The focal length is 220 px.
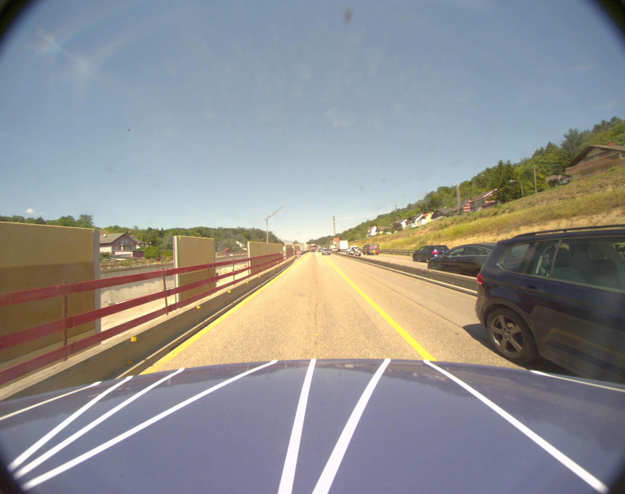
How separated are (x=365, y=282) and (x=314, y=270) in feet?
21.4

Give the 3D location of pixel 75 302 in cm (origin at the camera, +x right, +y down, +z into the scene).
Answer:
(-350, 78, 322)

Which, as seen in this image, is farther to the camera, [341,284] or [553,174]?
[553,174]

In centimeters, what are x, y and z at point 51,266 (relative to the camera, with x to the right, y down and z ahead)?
(-839, 54, 703)

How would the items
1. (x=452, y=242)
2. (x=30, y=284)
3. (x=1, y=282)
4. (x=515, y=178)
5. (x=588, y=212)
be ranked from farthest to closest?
(x=515, y=178), (x=452, y=242), (x=588, y=212), (x=30, y=284), (x=1, y=282)

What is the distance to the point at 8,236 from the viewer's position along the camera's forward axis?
6070 millimetres

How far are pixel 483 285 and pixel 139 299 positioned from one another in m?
43.7

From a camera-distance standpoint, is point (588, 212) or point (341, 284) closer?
point (341, 284)

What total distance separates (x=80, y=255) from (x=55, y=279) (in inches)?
43.0

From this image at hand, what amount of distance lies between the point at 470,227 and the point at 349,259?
16.3 metres

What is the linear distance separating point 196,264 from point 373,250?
27945 mm

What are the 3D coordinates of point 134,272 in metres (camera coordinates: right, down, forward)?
(-29.57, 3.82, 36.23)

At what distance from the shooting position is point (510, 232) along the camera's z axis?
845 inches

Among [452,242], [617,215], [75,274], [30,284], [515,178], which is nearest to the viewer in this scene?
[30,284]

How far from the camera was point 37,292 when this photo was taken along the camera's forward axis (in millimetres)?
6624

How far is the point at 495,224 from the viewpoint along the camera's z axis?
24713mm

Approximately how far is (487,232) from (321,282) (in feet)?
79.9

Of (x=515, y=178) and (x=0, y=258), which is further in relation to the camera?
(x=515, y=178)

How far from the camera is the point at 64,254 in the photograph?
7400 millimetres

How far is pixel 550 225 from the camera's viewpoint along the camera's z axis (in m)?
18.5

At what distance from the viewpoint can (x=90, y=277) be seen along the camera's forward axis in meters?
8.21

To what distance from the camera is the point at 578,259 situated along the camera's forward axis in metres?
2.14

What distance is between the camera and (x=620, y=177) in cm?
2766
